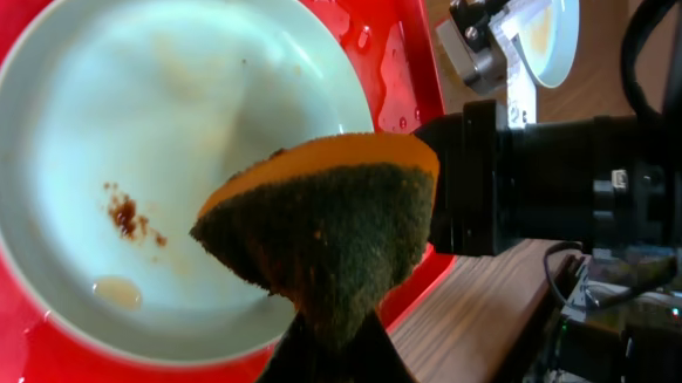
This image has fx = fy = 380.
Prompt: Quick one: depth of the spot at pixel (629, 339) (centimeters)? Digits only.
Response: 40.1

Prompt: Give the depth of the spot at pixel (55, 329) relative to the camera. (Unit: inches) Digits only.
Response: 6.0

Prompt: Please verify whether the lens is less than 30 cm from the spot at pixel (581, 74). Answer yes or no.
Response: No

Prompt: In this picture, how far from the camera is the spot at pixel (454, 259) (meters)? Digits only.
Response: 0.313

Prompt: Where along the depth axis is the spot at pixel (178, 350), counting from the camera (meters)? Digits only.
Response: 0.182

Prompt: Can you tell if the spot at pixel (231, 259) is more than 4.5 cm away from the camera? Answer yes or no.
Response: Yes

